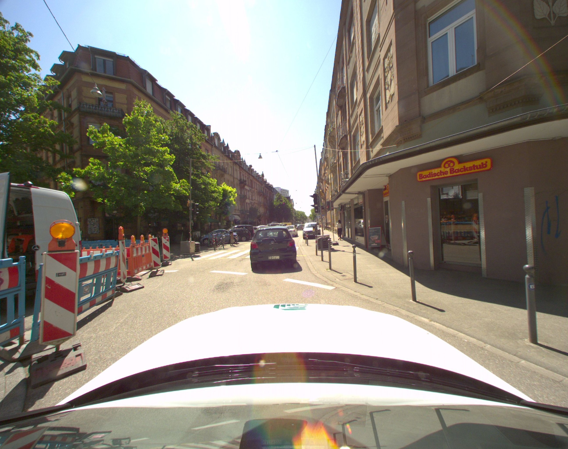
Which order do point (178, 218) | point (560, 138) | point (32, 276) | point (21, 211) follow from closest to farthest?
point (32, 276), point (21, 211), point (560, 138), point (178, 218)

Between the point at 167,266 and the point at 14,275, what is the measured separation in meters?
7.25

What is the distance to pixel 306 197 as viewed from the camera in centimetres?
1273

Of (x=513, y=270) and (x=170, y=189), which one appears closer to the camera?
(x=513, y=270)

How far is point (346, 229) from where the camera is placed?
1540 cm

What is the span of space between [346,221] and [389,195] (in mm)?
8421

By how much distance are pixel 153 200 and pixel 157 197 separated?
1.36 ft

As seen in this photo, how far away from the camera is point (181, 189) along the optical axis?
14767 millimetres

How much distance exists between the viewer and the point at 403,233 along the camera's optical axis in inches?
261

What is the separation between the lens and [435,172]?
5.78 m

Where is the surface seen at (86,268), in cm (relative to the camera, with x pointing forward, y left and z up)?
(290, 274, -61)

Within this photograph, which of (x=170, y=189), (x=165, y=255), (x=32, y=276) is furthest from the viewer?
(x=170, y=189)

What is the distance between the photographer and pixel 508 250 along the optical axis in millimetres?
4897

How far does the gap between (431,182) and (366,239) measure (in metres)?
4.55

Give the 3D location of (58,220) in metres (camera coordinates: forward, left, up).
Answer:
(5.08, 5.49, 0.06)

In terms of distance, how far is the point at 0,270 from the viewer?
7.98 ft

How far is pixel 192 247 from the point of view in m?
14.0

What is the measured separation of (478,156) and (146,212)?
2000 centimetres

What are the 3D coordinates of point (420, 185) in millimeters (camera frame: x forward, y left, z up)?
(6214, -3873, 1091)

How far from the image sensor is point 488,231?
5.12 m

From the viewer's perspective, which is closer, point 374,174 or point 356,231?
point 374,174

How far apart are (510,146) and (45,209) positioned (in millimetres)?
10731

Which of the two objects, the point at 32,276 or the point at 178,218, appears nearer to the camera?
the point at 32,276
